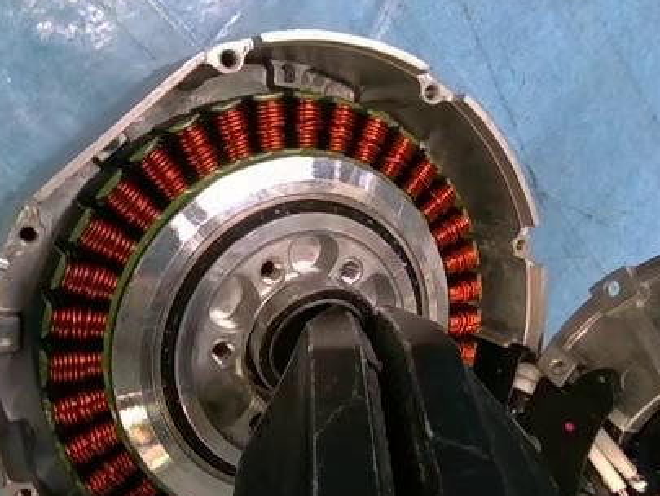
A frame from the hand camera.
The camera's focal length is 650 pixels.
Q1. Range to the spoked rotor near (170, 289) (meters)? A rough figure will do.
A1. 0.10

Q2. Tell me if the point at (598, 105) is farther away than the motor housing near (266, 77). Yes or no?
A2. yes

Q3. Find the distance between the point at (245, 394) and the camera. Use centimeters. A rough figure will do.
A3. 11

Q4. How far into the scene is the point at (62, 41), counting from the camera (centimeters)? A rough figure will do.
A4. 11

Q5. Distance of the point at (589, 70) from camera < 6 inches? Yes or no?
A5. no

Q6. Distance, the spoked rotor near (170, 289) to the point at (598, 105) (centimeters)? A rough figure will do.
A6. 14

